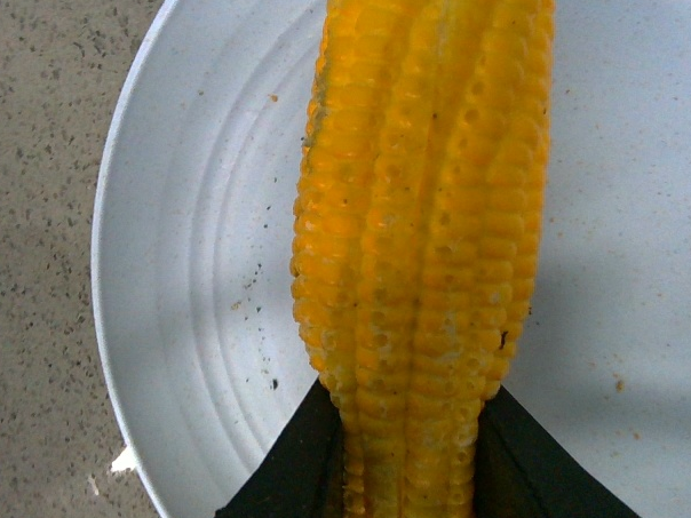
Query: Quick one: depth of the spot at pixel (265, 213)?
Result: Close to 13.4cm.
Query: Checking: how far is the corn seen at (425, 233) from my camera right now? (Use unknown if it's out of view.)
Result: 7.0cm or so.
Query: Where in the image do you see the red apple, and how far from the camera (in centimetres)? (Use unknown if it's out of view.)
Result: unknown
